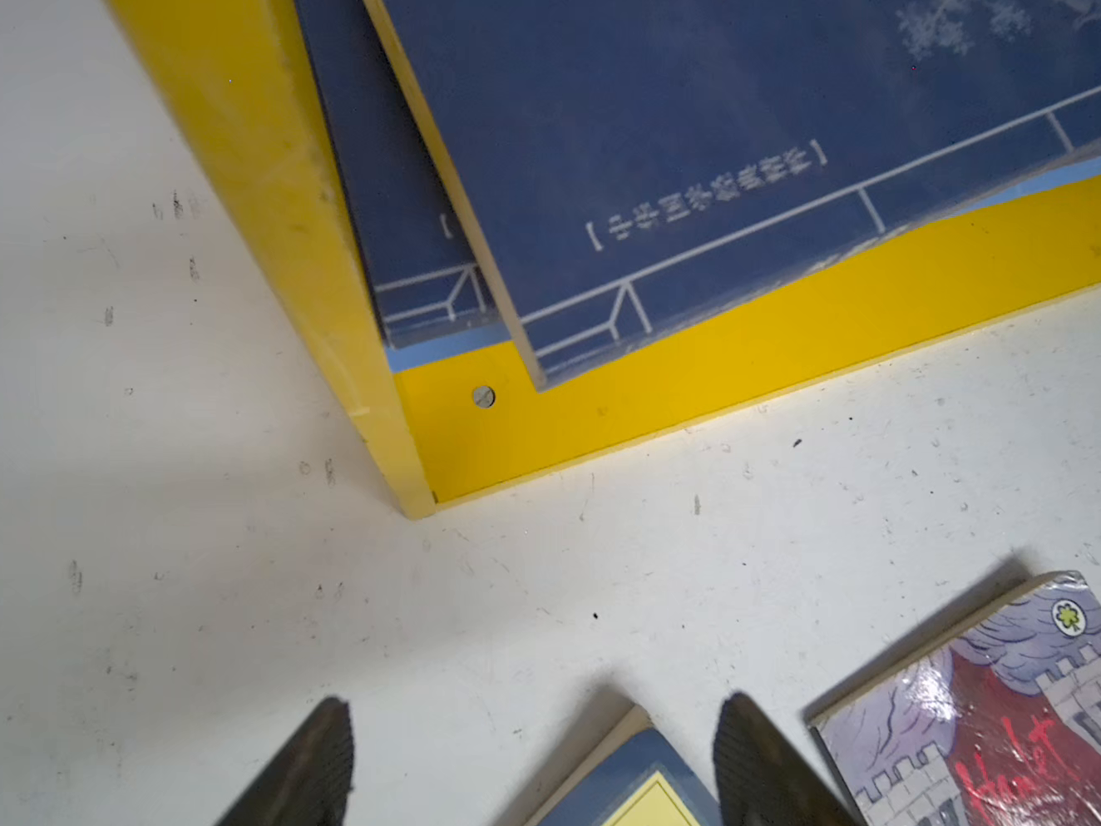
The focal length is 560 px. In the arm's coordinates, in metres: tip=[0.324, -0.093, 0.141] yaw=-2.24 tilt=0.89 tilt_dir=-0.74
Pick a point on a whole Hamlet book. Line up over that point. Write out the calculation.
Whole Hamlet book: pixel (1031, 781)
Going straight down, the gripper lands at: (498, 694)
Gap right in the picture ~ 0.202 m
Gap up in the picture ~ -0.030 m
Picture right, in the arm's axes = (cos(yaw), sin(yaw)) = (cos(-2.24), sin(-2.24)) = (-0.620, -0.784)
Picture up, in the arm's axes = (-sin(yaw), cos(yaw)) = (0.784, -0.620)
Move = gap right * picture right + gap up * picture up = 0.202 * (-0.620, -0.784) + (-0.030) * (0.784, -0.620) = (-0.149, -0.140) m
Target = tip + move = (0.324, -0.093) + (-0.149, -0.140) = (0.175, -0.233) m
Length of the move = sqrt((-0.149)**2 + (-0.140)**2) = 0.204 m
Lined up already (within 0.02 m)? 0.204 >= 0.02, so no
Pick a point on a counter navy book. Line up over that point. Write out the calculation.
Counter navy book: pixel (704, 98)
Going straight down, the gripper lands at: (498, 694)
Gap right in the picture ~ 0.029 m
Gap up in the picture ~ 0.093 m
Picture right, in the arm's axes = (cos(yaw), sin(yaw)) = (cos(-2.24), sin(-2.24)) = (-0.620, -0.784)
Picture up, in the arm's axes = (-sin(yaw), cos(yaw)) = (0.784, -0.620)
Move = gap right * picture right + gap up * picture up = 0.029 * (-0.620, -0.784) + 0.093 * (0.784, -0.620) = (0.055, -0.080) m
Target = tip + move = (0.324, -0.093) + (0.055, -0.080) = (0.379, -0.173) m
Length of the move = sqrt(0.055**2 + (-0.080)**2) = 0.097 m
Lined up already (within 0.02 m)? 0.097 >= 0.02, so no
